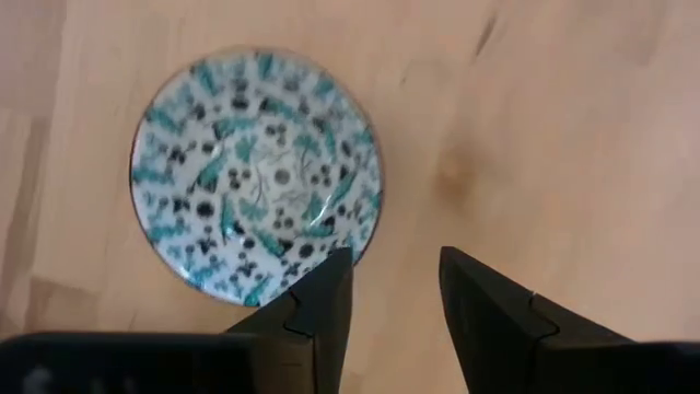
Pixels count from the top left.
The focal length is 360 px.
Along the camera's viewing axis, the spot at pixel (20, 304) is 220 mm out.
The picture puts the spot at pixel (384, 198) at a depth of 215 mm.
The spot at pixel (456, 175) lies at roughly 214 mm from the camera.
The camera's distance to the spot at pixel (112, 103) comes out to 203 mm.
